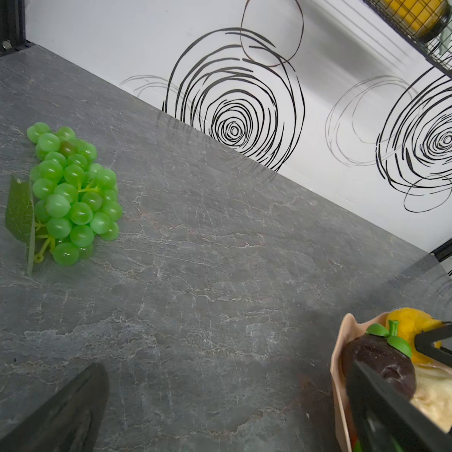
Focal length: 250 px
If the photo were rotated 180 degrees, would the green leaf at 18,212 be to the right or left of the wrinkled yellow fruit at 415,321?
right

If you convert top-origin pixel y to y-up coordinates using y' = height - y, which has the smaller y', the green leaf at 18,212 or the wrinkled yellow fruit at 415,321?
the wrinkled yellow fruit

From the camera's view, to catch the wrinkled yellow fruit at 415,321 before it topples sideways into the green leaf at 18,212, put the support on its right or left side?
left

